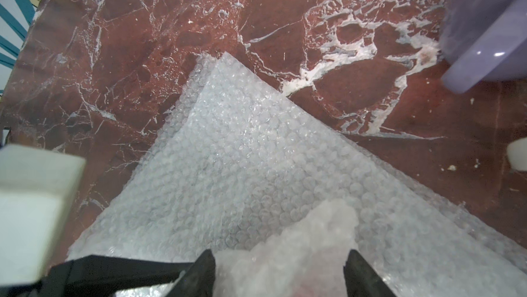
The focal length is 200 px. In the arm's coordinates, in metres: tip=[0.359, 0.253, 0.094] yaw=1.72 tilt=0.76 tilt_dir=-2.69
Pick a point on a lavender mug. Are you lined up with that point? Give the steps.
Lavender mug: at (506, 25)
Where the gripper would land, going straight down: (306, 235)
Error right in the image ~ 0.108 m
Error up in the image ~ 0.100 m
Image right, in the arm's axes = (cos(yaw), sin(yaw)) = (cos(1.72), sin(1.72)) = (-0.149, 0.989)
Image up, in the arm's axes = (-sin(yaw), cos(yaw)) = (-0.989, -0.149)
Move = error right * image right + error up * image up = 0.108 * (-0.149, 0.989) + 0.100 * (-0.989, -0.149) = (-0.115, 0.092) m
New position = tip + move = (0.359, 0.253) + (-0.115, 0.092) = (0.244, 0.345) m
Distance to move = sqrt((-0.115)**2 + 0.092**2) = 0.147 m
Lined up (within 0.02 m)? 0.147 >= 0.02, so no
